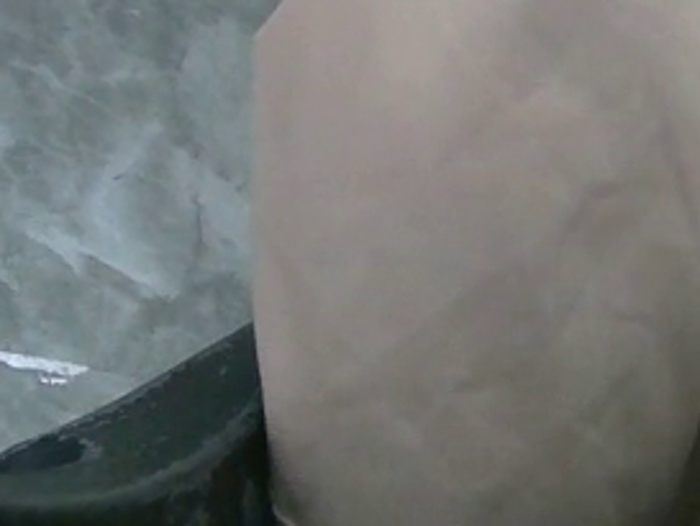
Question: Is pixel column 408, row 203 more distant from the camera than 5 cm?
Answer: yes

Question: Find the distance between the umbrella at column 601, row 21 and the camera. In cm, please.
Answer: I'd estimate 7.7 cm.

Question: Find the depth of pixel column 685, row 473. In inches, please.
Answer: It's roughly 3.6 in from the lens.

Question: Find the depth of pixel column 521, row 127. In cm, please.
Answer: Roughly 8.1 cm from the viewpoint.

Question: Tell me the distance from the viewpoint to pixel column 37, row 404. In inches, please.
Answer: Roughly 7.0 in from the viewpoint.

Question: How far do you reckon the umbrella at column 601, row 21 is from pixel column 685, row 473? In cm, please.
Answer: Roughly 4.0 cm.

